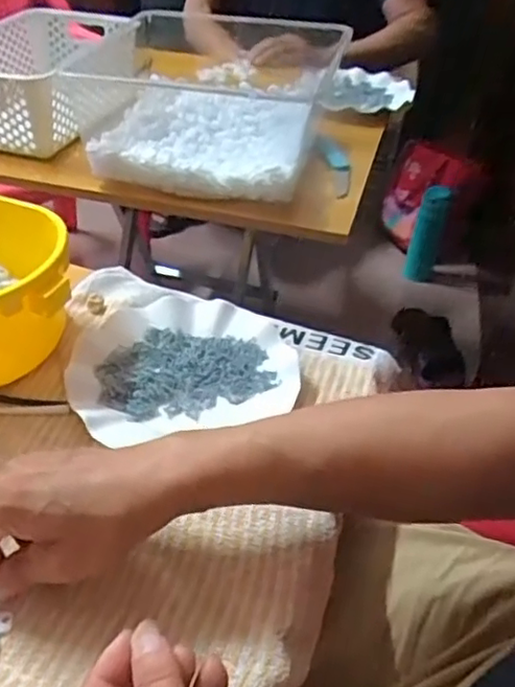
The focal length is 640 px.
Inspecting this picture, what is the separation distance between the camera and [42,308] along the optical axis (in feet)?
1.54

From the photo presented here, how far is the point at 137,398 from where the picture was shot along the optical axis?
0.50 meters

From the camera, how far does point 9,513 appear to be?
327mm

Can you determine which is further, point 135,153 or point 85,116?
point 85,116

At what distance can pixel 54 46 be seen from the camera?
3.447 ft

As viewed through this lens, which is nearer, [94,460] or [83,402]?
[94,460]

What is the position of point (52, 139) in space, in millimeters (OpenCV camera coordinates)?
(-283, -279, 866)

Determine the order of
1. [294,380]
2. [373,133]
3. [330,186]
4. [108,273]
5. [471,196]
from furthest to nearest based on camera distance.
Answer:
[471,196] → [373,133] → [330,186] → [108,273] → [294,380]

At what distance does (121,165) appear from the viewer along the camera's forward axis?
775mm

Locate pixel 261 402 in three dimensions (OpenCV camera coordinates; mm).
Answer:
(2, 48, 519)

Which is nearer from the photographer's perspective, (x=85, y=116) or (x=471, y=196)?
(x=85, y=116)

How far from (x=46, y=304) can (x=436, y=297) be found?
135.9 centimetres

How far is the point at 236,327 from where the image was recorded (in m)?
0.57

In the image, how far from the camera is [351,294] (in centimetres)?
167.6

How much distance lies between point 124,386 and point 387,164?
4.429 feet

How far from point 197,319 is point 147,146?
1.050 ft

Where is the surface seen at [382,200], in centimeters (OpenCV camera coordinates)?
(31.2, -36.3, 170.7)

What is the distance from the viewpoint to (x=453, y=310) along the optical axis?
1695mm

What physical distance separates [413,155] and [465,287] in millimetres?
359

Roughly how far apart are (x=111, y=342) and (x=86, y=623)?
24.3 cm

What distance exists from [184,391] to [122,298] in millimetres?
146

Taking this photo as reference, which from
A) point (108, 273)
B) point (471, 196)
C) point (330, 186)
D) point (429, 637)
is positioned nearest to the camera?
point (429, 637)

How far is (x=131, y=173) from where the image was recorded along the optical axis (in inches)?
30.79
